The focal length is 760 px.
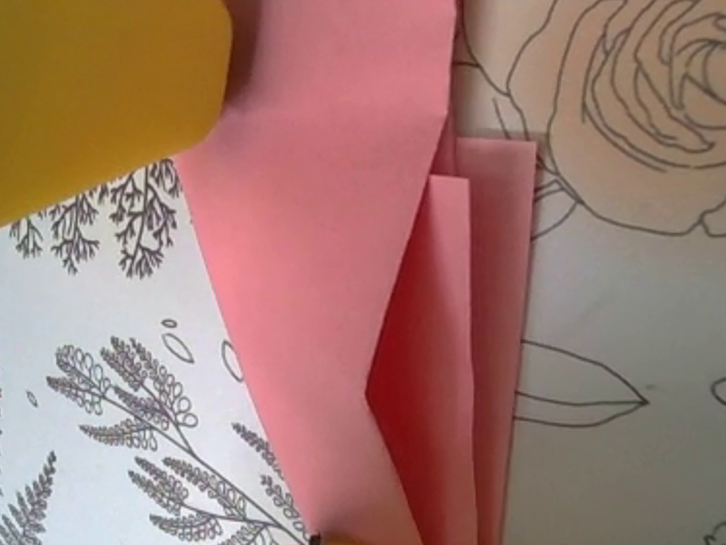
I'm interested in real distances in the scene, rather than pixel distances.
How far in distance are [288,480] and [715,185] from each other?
0.058m

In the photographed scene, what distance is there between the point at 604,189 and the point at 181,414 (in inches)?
2.55

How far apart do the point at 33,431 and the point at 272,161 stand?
0.073 m

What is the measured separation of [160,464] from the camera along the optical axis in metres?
0.109

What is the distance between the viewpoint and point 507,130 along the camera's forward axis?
0.239ft

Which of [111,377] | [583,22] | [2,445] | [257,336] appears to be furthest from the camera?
[2,445]

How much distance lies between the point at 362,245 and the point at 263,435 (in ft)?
0.105

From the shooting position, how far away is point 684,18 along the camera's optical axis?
0.208 feet

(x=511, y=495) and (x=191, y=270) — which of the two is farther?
(x=191, y=270)

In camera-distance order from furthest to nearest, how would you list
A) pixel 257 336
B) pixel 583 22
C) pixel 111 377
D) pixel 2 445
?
pixel 2 445, pixel 111 377, pixel 257 336, pixel 583 22

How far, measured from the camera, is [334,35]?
0.258ft

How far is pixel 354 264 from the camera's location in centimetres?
8.1

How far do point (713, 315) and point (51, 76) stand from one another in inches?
2.34

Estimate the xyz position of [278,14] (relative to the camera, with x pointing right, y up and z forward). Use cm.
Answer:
(-0.9, 2.8, 8.2)

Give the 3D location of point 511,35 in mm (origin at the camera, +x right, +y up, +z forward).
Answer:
(14, 22, 71)

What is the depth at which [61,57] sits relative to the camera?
6.3 centimetres

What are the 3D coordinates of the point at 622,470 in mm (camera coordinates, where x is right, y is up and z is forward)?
(24, -19, 72)

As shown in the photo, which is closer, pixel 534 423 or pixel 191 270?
pixel 534 423

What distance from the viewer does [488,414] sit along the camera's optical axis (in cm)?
7.7

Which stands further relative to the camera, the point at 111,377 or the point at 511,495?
the point at 111,377

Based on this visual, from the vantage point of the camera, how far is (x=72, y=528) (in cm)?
12.4

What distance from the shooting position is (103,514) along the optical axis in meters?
0.119
